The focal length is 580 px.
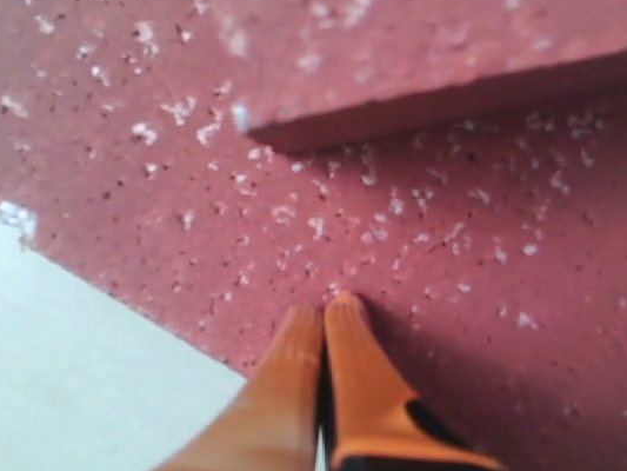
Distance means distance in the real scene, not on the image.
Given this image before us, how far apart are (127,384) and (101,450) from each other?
0.020m

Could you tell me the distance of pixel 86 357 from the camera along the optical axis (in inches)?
6.48

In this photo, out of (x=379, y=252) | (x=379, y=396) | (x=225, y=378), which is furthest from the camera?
(x=225, y=378)

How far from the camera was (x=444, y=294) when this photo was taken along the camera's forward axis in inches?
4.66

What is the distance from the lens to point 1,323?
0.538ft

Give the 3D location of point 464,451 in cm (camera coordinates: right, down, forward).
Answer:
(1.8, 2.6, 7.1)

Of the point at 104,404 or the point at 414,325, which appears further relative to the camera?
the point at 104,404

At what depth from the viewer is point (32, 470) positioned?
16.8 cm

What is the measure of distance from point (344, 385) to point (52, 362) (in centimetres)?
11.0

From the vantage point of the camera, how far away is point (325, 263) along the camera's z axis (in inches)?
4.78

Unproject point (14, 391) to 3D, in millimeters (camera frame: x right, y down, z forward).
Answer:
(-82, 42, 166)

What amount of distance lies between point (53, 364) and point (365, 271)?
0.097m

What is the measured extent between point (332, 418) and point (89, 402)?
0.317 feet

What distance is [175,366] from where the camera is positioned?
6.45 inches

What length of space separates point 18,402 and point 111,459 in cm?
3.0

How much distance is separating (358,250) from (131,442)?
93 mm

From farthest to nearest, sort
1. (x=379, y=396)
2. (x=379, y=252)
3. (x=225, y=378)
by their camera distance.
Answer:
(x=225, y=378) > (x=379, y=252) > (x=379, y=396)

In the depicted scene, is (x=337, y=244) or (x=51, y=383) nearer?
(x=337, y=244)

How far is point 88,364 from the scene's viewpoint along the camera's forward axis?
165 mm

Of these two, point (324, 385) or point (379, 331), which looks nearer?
point (324, 385)

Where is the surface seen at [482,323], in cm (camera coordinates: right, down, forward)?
(3.4, 1.8, 11.8)

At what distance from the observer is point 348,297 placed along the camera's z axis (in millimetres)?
119

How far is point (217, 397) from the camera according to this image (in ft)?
0.539
